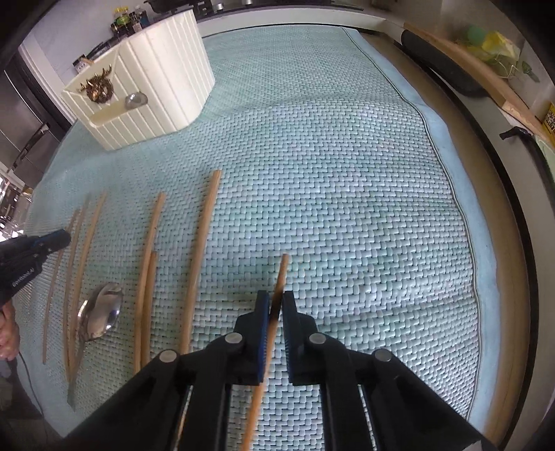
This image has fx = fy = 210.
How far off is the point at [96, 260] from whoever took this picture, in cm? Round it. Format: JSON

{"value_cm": 16}

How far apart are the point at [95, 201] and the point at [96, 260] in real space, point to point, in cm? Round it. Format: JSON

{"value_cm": 8}

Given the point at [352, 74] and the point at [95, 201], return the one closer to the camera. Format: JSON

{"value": "point at [95, 201]"}

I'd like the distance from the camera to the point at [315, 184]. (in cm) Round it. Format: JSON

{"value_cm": 16}

